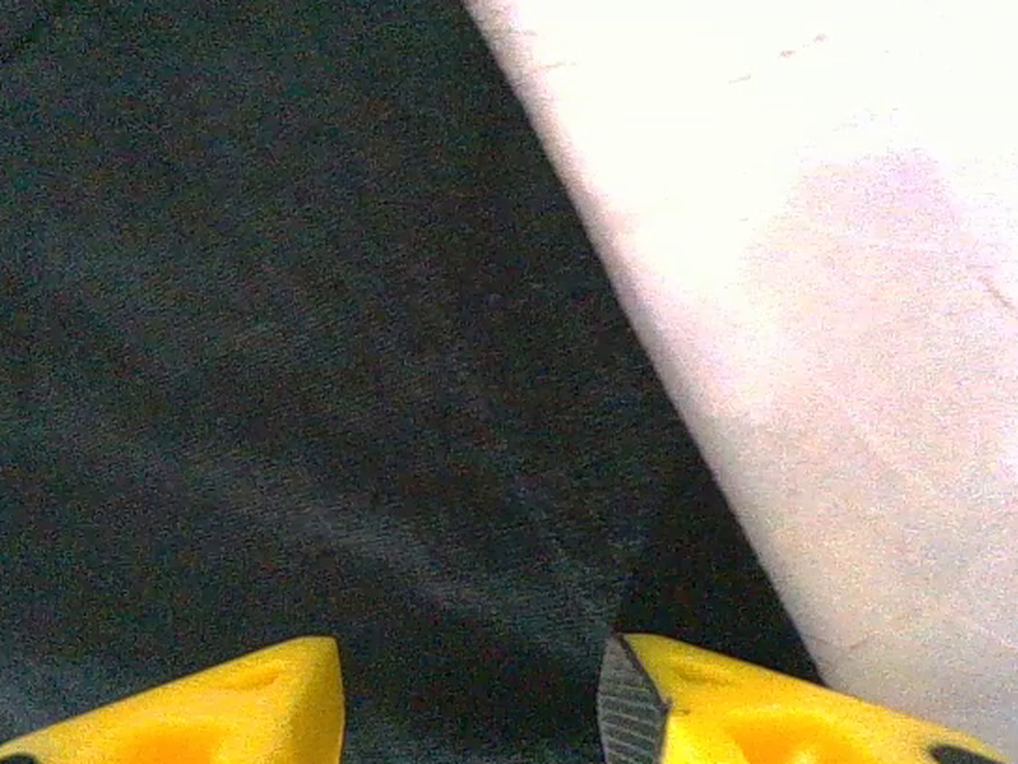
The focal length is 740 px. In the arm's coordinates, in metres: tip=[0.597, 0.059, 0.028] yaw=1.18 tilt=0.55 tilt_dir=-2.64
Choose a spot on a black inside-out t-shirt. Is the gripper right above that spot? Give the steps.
Black inside-out t-shirt: at (259, 356)
Spot straight below the gripper: (514, 635)
Error right in the picture ≈ -0.042 m
Error up in the picture ≈ 0.039 m
Picture right, in the arm's axes = (cos(yaw), sin(yaw)) = (cos(1.18), sin(1.18)) = (0.381, 0.925)
Picture up, in the arm's axes = (-sin(yaw), cos(yaw)) = (-0.925, 0.381)
Move = error right * picture right + error up * picture up = -0.042 * (0.381, 0.925) + 0.039 * (-0.925, 0.381) = (-0.052, -0.024) m
Goal = tip + move = (0.597, 0.059) + (-0.052, -0.024) = (0.545, 0.035) m
Length of the move = sqrt((-0.052)^2 + (-0.024)^2) = 0.057 m
Lined up (within 0.02 m)? 0.057 >= 0.02, so no
